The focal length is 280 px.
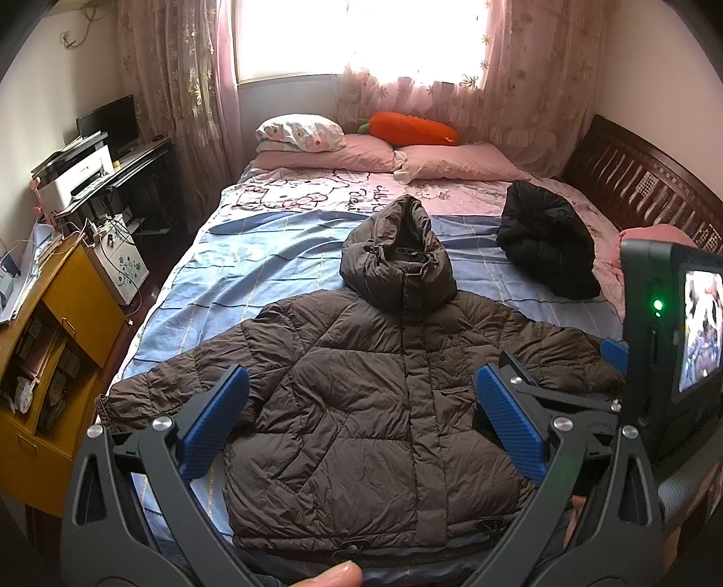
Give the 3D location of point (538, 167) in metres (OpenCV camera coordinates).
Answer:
(1.080, -0.747, 1.334)

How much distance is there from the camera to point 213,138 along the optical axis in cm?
114.2

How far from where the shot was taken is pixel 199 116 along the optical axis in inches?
41.10

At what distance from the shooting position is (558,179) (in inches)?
53.33

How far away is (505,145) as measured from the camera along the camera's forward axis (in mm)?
1276

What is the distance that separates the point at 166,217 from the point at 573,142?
2573 millimetres

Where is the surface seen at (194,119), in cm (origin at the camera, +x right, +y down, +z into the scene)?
(-87.0, -88.4, 104.6)

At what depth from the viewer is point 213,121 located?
110.1 centimetres

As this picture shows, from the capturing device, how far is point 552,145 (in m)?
1.215

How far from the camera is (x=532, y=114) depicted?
1.118m

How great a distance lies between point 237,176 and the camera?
138.8 cm

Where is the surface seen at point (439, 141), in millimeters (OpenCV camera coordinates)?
(361, -690, 1125)

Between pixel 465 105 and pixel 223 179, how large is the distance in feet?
4.501

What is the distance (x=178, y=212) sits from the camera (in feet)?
4.756
